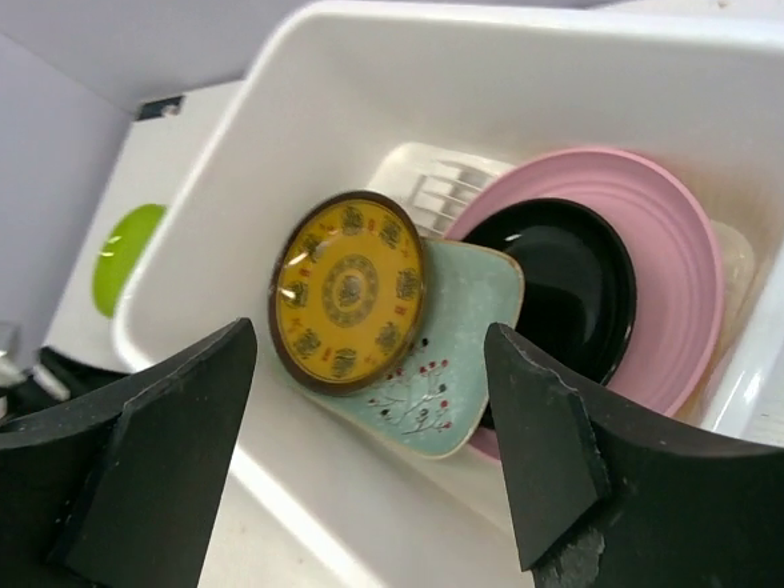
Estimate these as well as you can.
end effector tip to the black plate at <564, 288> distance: 20.0 centimeters
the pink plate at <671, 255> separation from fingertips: 20.0 centimeters
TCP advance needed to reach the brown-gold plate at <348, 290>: 14.9 centimeters
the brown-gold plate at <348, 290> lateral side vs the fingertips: left
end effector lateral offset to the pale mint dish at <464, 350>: right by 4.9 centimeters
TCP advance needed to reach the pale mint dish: 8.0 centimeters
